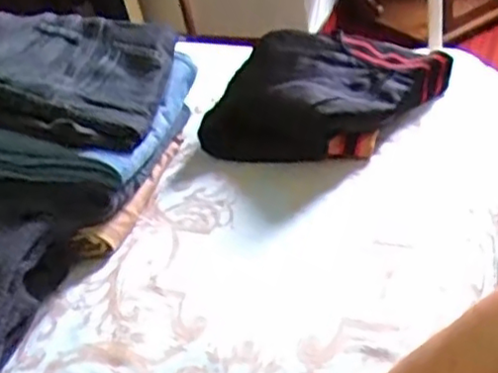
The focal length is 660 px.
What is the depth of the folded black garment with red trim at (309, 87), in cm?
87.2
